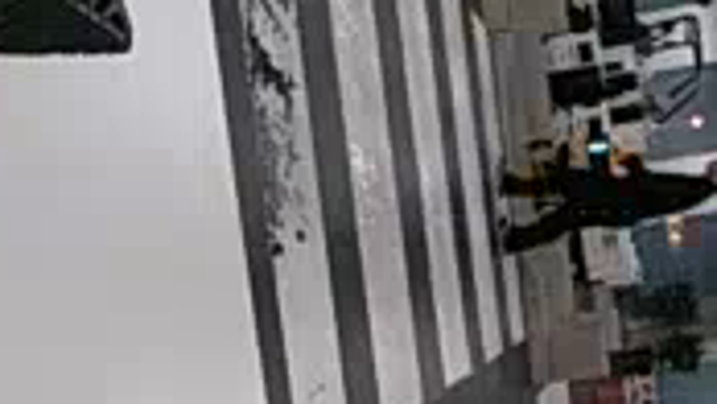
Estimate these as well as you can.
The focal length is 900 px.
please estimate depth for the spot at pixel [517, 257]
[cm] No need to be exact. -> 642
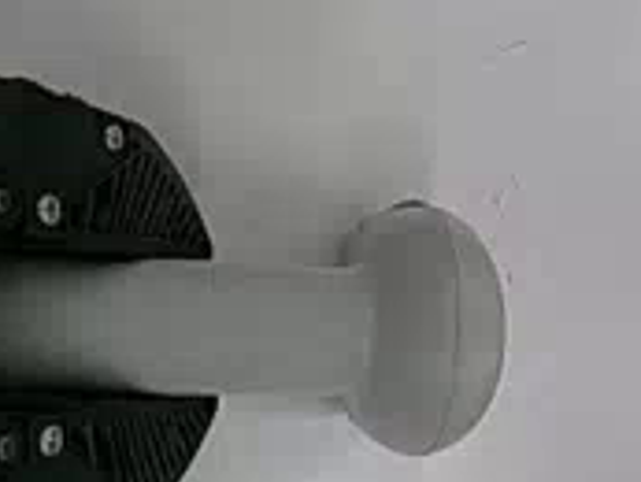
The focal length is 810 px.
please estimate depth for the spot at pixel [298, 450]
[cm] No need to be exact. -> 25
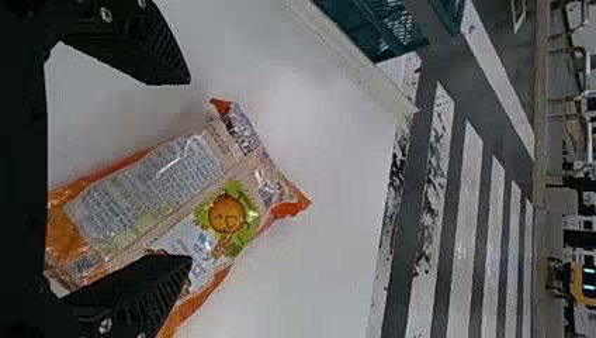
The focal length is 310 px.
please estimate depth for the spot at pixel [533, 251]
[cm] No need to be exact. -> 505
